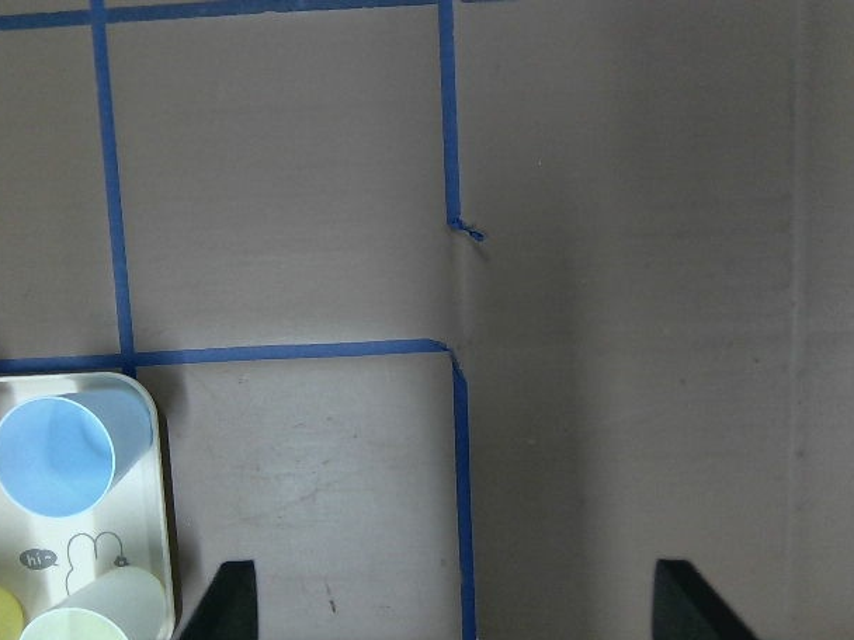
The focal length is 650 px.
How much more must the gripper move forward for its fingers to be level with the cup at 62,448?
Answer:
About 28.9cm along the axis.
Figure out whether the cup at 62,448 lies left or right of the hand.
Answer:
Pretty sure it's left.
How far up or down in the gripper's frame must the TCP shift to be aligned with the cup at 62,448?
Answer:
You'd move 4.9cm down.
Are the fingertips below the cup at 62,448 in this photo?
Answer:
Yes.
